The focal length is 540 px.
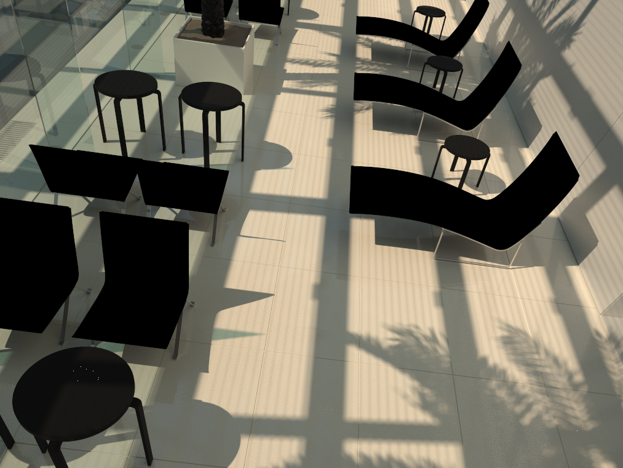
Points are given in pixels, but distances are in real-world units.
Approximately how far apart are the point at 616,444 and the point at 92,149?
230 inches

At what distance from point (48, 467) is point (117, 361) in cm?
97

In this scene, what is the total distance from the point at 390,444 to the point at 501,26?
938cm

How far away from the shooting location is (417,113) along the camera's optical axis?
864cm

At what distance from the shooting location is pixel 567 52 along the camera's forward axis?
806 centimetres

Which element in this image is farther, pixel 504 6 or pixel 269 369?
pixel 504 6

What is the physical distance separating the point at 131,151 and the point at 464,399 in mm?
4882

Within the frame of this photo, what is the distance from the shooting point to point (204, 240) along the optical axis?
5599 millimetres

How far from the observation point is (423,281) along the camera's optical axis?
17.9 ft

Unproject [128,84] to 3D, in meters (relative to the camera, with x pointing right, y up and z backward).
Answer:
(-2.06, 1.64, -6.43)

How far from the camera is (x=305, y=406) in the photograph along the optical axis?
13.4 ft

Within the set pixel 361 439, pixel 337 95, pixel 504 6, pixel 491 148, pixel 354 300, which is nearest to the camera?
pixel 361 439

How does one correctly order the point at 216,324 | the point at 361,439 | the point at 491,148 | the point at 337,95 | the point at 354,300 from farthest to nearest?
the point at 337,95 → the point at 491,148 → the point at 354,300 → the point at 216,324 → the point at 361,439

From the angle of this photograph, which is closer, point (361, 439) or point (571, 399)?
point (361, 439)

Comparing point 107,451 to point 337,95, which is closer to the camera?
point 107,451

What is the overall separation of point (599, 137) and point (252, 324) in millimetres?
4674

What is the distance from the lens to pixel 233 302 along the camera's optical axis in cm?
492

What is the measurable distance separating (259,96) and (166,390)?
5.46 m

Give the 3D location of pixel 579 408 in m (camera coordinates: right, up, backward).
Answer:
(2.27, -1.46, -4.35)

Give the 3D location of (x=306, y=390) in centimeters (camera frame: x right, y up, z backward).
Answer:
(-4, -125, -420)

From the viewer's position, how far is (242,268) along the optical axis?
5.32m

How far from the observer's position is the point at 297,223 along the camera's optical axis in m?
6.02

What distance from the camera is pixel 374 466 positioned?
3.71 m
